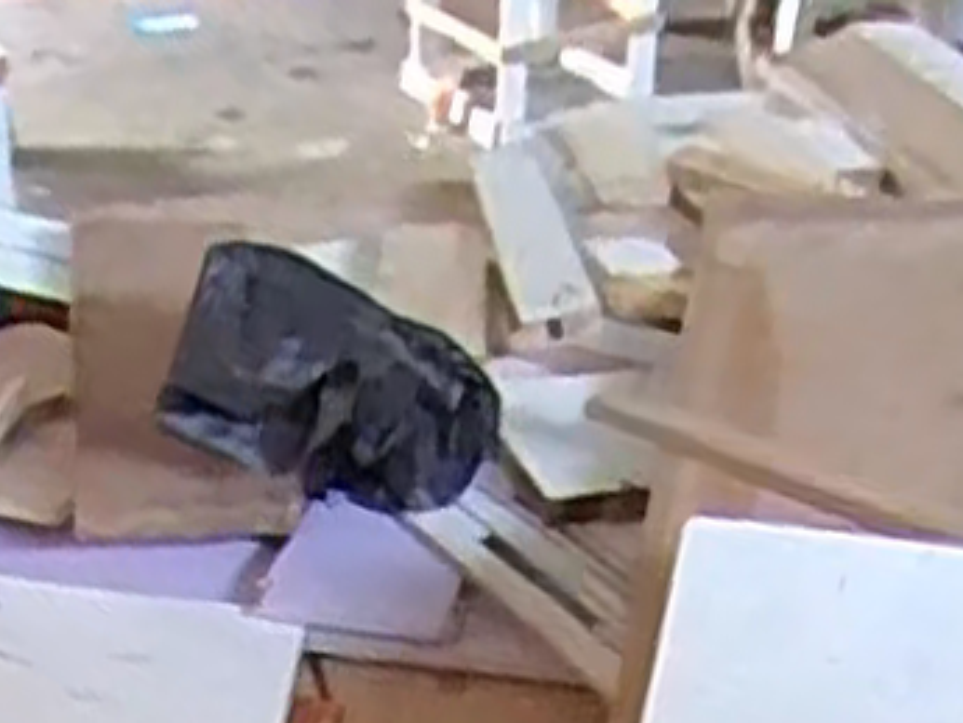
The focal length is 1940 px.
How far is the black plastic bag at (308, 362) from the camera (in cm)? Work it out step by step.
Edges: (184, 317), (492, 456)
Actual size ~ 15.3 cm
Apparent size = sqrt((492 - 184)**2 + (456 - 317)**2) = 338 px
Depth = focal length * actual size / apparent size = 1940 * 15.3 / 338 = 87.8 cm
